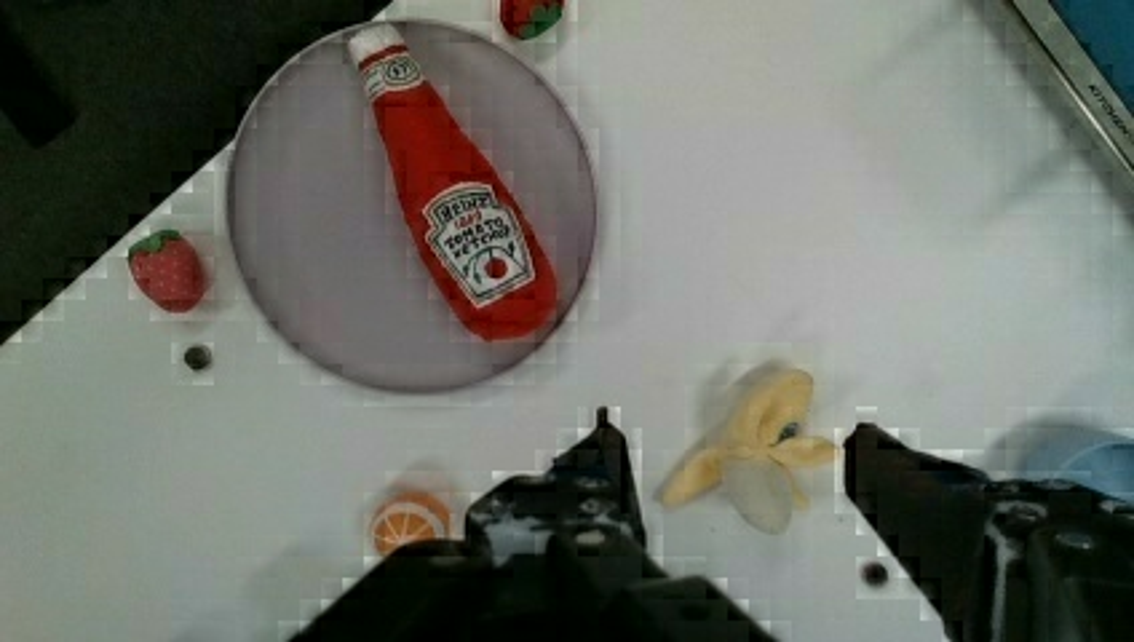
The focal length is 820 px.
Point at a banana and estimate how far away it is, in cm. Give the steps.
Position in the image: (747, 448)
Endpoints: (726, 430), (805, 506)
Span in the image = √((805 − 726)² + (506 − 430)²) = 110 px
Real span ≈ 7.6 cm
Depth = focal length × real span / span in the image = 820 × 7.6 / 110 = 56.7 cm
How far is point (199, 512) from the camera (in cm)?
54.7
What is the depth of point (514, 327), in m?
0.518
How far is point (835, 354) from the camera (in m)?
0.572
